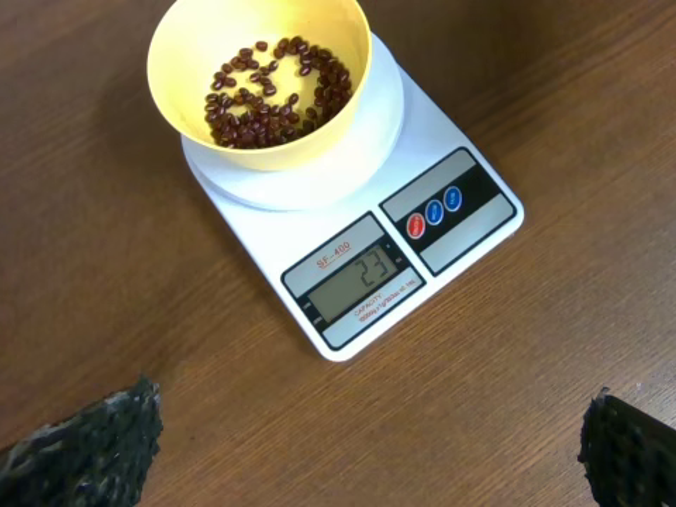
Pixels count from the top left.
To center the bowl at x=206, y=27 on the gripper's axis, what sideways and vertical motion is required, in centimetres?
10.1 cm to the left; 7.5 cm up

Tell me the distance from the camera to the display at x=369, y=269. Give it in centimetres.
27.2 cm

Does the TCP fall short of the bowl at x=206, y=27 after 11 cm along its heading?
Yep

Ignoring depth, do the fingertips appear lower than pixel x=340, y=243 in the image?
Yep

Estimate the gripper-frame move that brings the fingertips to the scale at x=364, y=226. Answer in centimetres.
0.8 cm to the left; 3.4 cm down; 18.6 cm forward

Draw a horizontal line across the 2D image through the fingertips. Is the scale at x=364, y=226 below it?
Nope

